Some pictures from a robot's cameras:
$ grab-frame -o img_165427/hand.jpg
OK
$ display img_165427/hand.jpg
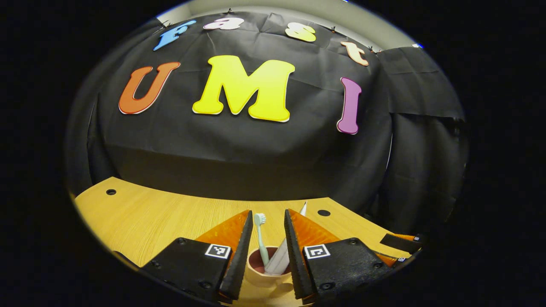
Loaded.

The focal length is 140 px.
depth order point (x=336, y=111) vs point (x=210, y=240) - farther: Point (x=336, y=111)
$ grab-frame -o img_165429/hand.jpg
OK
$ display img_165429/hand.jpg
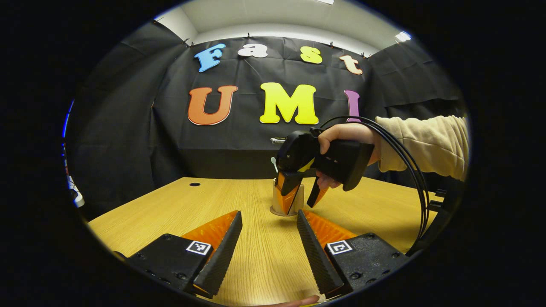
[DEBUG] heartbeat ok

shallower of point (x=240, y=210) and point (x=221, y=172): Point (x=240, y=210)
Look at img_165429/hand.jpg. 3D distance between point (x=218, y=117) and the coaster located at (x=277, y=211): 23.1 inches
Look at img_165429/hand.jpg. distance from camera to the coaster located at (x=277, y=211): 12.8 inches
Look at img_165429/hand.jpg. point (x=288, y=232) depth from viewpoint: 9.3 inches
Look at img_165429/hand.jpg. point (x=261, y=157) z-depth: 27.0 inches
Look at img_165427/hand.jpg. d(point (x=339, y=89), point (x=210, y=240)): 26.1 inches
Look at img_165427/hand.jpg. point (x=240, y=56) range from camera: 15.0 inches
